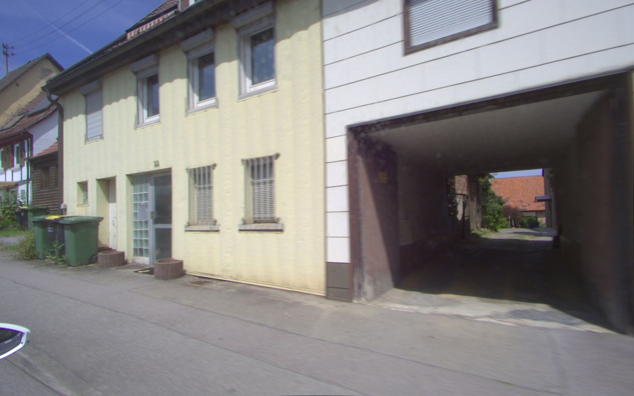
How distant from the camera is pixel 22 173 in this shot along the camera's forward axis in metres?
17.2

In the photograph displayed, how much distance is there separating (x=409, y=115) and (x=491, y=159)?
450 centimetres

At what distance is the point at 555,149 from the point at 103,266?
31.9 ft

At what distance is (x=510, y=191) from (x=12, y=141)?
174 feet

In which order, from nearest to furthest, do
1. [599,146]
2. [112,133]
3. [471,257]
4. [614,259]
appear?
[614,259] < [599,146] < [112,133] < [471,257]

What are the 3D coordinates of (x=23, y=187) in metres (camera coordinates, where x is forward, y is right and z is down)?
(16.90, -15.33, -0.83)

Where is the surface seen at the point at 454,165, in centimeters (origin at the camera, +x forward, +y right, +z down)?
(829, 350, -95)

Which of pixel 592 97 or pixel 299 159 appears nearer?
pixel 592 97

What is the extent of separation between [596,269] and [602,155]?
1.35 metres

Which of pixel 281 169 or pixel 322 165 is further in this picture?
pixel 281 169

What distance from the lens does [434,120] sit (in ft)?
13.1

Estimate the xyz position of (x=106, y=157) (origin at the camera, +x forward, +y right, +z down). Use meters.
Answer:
(7.96, -5.17, -1.11)

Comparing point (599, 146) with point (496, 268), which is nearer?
point (599, 146)

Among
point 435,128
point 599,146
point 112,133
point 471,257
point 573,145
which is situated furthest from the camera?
point 471,257

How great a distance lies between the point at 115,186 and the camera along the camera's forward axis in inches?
327

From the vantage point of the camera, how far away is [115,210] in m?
8.30

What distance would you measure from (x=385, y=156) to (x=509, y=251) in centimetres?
720

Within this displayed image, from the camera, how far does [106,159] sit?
7.93m

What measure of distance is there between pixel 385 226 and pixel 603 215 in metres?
2.62

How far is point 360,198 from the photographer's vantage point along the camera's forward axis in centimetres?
453

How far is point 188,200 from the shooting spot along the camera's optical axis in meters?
6.38

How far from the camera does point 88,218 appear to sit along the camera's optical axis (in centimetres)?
737

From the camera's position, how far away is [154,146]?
6.95 metres
